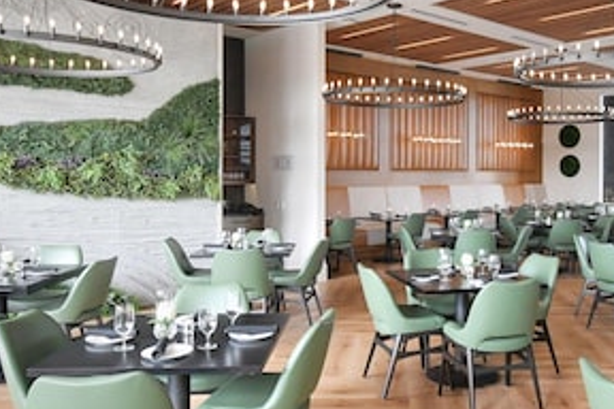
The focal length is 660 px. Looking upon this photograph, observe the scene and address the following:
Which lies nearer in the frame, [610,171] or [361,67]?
[361,67]

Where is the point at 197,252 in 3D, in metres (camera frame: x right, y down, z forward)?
(-1.32, 0.59, 8.67)

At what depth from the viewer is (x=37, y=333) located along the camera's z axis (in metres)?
3.59

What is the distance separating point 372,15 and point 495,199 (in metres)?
7.35

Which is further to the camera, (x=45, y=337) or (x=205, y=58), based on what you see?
(x=205, y=58)

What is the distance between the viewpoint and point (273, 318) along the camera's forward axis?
395cm

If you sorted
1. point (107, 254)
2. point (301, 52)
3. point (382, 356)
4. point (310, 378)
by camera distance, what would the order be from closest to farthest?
point (310, 378) < point (382, 356) < point (107, 254) < point (301, 52)

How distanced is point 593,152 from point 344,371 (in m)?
12.2

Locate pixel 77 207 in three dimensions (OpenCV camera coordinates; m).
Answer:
(-2.57, 0.02, 8.16)

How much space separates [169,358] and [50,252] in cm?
441

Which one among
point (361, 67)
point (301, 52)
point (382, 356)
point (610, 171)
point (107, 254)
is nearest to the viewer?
point (382, 356)

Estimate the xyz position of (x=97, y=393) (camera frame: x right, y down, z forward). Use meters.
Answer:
(-0.70, 0.65, 2.47)

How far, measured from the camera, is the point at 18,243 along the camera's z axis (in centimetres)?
789

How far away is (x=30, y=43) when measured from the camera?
7.94 metres

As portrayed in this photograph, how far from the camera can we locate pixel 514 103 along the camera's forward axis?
15713mm

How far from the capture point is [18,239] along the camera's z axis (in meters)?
7.88

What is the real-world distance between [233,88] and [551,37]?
552 centimetres

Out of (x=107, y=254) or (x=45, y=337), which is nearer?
(x=45, y=337)

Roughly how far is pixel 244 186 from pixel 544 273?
732 centimetres

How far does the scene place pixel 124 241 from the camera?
8412mm

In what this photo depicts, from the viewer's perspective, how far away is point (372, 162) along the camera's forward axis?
13.3 metres

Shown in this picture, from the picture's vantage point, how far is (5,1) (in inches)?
303

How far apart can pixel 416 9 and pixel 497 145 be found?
7119mm
